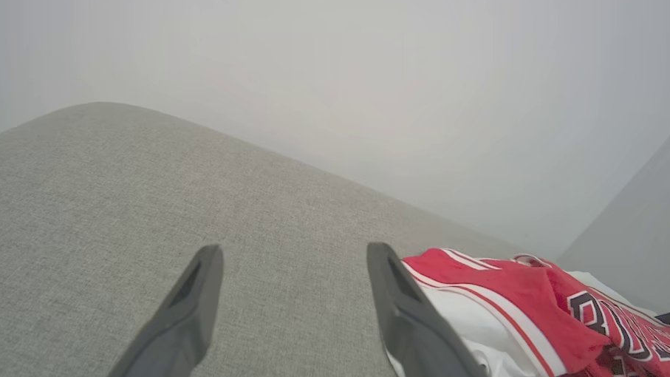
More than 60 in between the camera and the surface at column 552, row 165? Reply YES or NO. NO
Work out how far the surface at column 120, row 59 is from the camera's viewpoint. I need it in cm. 61.5 cm
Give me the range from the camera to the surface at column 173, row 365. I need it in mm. 66 mm
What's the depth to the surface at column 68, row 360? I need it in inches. 7.0 in
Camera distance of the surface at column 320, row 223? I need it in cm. 35.7 cm
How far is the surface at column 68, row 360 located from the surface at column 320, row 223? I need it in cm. 22.9 cm
